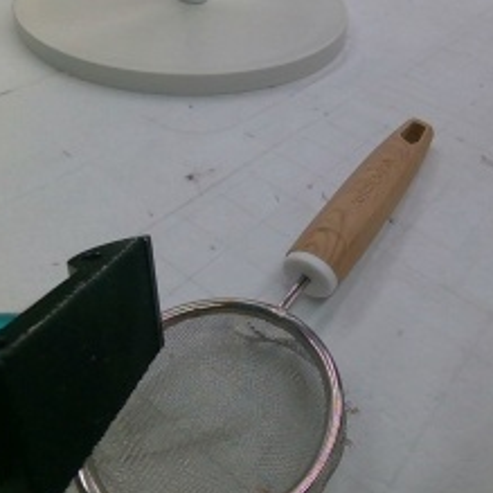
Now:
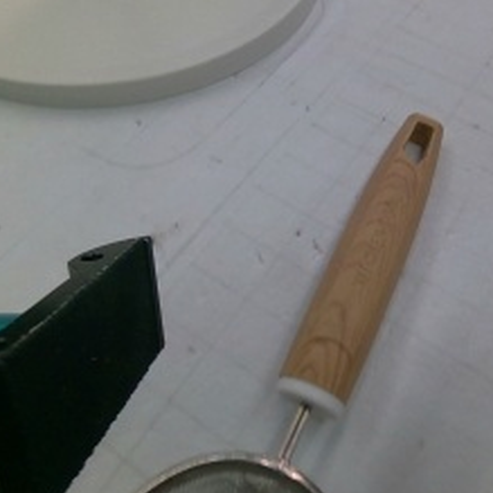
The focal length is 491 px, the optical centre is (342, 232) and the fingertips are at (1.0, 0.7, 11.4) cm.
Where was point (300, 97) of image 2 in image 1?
[321, 106]
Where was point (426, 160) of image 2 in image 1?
[418, 144]
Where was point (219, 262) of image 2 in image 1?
[243, 196]
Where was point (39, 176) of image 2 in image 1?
[107, 128]
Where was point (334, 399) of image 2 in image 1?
[330, 270]
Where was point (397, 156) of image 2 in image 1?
[394, 137]
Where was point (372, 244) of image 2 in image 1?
[370, 181]
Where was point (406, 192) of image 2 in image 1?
[400, 157]
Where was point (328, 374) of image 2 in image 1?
[327, 251]
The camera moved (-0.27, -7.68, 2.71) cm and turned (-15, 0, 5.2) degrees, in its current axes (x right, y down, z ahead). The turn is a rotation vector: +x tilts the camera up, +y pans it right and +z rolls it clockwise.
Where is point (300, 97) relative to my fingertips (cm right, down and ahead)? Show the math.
In image 1: (321, 106)
Lens distortion: small
With the camera's turn undone = (321, 106) rotated by (15, 0, -5.2) degrees = (300, -42)
Disparity in y = -42 - 97 = -139 px
Pixels from centre = -42 - 232 = -274 px
Depth = (focal length * move down - pixels from centre * move ahead) / disparity = (491 * (-7.68) - (-274) * 2.71) / (-139) = (-3770.88 - (-742.54)) / (-139) = -3028.34 / (-139) = 21.8 cm
Right of the camera = (x - centre x) * depth / focal length = (300 - 342) * 21.8 / 491 = -1.9 cm
Down from the camera = (y - centre y) * depth / focal length = (97 - 232) * 21.8 / 491 = -6.0 cm
Offset = (right, down, depth) - fingertips = (-1.9, -6.0, 21.8) - (1.0, 0.7, 11.4) = (-2.9, -6.7, 10.4) cm
Between the fingers? no
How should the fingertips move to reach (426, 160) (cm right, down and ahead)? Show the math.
In image 1: (418, 144)
Lens distortion: small
With the camera's turn undone = (418, 144) rotated by (15, 0, -5.2) degrees = (410, -6)
Disparity in y = -6 - 160 = -166 px
Pixels from centre = -6 - 232 = -238 px
Depth = (focal length * move down - pixels from centre * move ahead) / disparity = (491 * (-7.68) - (-238) * 2.71) / (-166) = (-3770.88 - (-644.98)) / (-166) = -3125.9 / (-166) = 18.8 cm
Right of the camera = (x - centre x) * depth / focal length = (426 - 342) * 18.8 / 491 = 3.2 cm
Down from the camera = (y - centre y) * depth / focal length = (160 - 232) * 18.8 / 491 = -2.8 cm
Offset = (right, down, depth) - fingertips = (3.2, -2.8, 18.8) - (1.0, 0.7, 11.4) = (2.2, -3.5, 7.4) cm
Between the fingers? no
